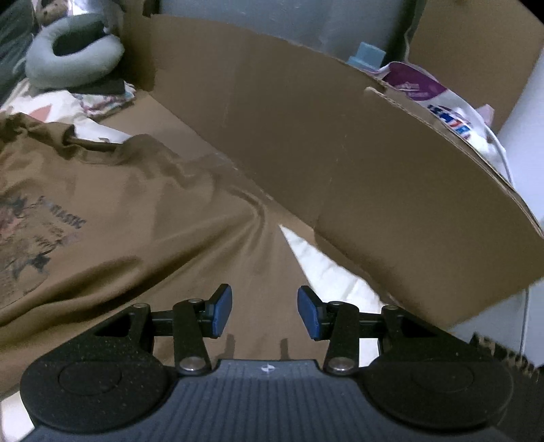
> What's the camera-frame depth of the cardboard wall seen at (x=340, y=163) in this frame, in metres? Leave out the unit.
0.251
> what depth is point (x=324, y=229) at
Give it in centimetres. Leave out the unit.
33.0
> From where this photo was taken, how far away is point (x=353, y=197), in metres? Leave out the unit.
0.263
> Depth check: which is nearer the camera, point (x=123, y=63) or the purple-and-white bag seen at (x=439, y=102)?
purple-and-white bag seen at (x=439, y=102)
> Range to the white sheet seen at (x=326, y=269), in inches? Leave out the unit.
11.6
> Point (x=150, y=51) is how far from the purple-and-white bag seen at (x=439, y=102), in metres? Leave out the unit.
0.577
